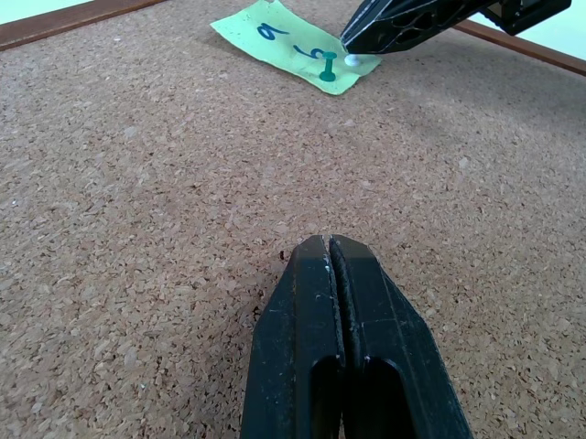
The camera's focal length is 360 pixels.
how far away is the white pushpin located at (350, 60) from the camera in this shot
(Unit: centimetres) 18.8 cm
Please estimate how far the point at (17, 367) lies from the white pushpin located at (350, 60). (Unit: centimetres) 18.4 cm
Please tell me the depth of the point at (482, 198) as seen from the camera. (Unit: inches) 5.5 in
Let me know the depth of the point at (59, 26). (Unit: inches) 6.8 in
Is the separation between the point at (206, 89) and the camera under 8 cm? no
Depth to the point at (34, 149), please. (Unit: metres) 0.122 m
